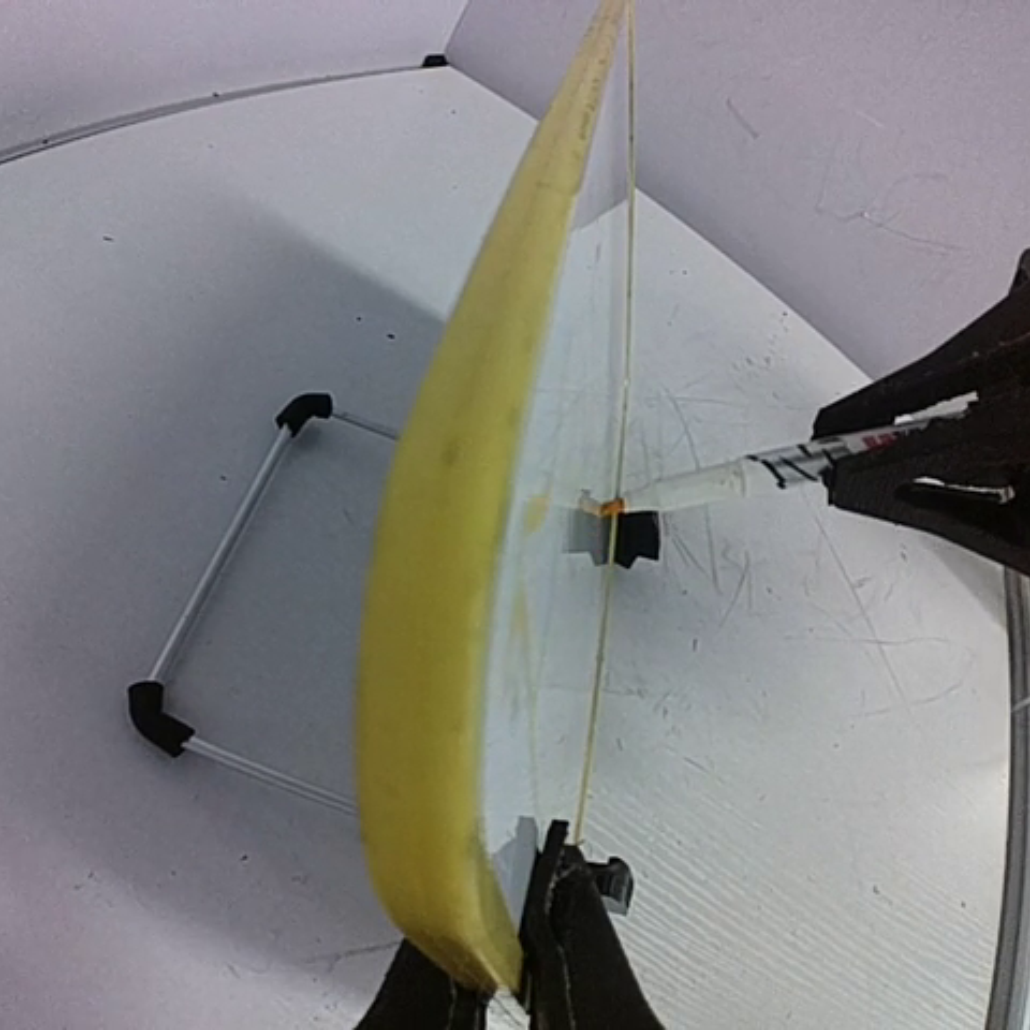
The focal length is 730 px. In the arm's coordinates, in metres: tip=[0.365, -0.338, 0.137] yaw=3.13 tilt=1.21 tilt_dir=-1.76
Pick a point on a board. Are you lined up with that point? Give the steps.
Board: at (492, 430)
Spot straight below the gripper: (324, 951)
Offset right in the image ≈ -0.028 m (as if seen from straight overhead; perspective puts the point's pixel right of the landing spot)
Offset up in the image ≈ 0.021 m
Image right, in the arm's axes = (cos(yaw), sin(yaw)) = (cos(3.13), sin(3.13)) = (-1.000, 0.012)
Image up, in the arm's axes = (-sin(yaw), cos(yaw)) = (-0.012, -1.000)
Move = offset right × image right + offset up × image up = -0.028 × (-1.000, 0.012) + 0.021 × (-0.012, -1.000) = (0.028, -0.021) m
Target = tip + move = (0.365, -0.338) + (0.028, -0.021) = (0.393, -0.359) m
Distance to move = √(0.028² + (-0.021)²) = 0.035 m
Lined up (within 0.02 m)? 0.035 ≥ 0.02, so no
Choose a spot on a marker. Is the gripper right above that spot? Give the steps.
Marker: at (801, 462)
Spot straight below the gripper: (324, 951)
Offset right in the image ≈ 0.069 m
Offset up in the image ≈ 0.094 m
Image right, in the arm's axes = (cos(yaw), sin(yaw)) = (cos(3.13), sin(3.13)) = (-1.000, 0.012)
Image up, in the arm's axes = (-sin(yaw), cos(yaw)) = (-0.012, -1.000)
Move = offset right × image right + offset up × image up = 0.069 × (-1.000, 0.012) + 0.094 × (-0.012, -1.000) = (-0.070, -0.093) m
Target = tip + move = (0.365, -0.338) + (-0.070, -0.093) = (0.295, -0.431) m
Distance to move = √((-0.070)² + (-0.093)²) = 0.116 m
Lined up (within 0.02 m)? 0.116 ≥ 0.02, so no
